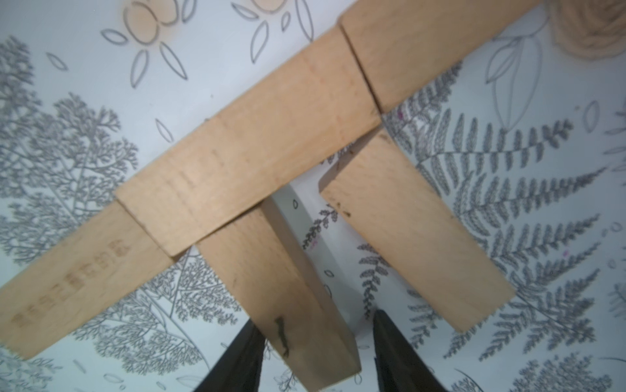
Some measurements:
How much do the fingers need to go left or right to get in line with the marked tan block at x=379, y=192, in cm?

Right 1.8 centimeters.

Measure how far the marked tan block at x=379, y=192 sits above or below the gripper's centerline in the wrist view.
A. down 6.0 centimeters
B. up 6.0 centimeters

B

